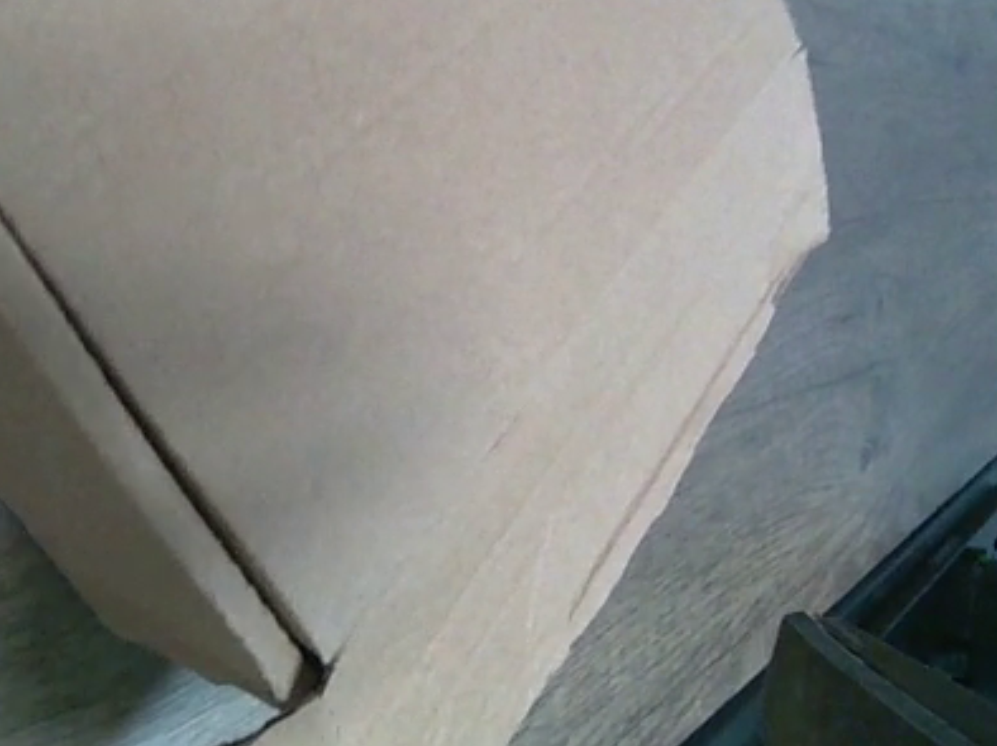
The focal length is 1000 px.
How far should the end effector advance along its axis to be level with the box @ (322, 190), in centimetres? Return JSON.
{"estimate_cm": 4.7}
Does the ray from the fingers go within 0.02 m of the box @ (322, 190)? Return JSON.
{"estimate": false}
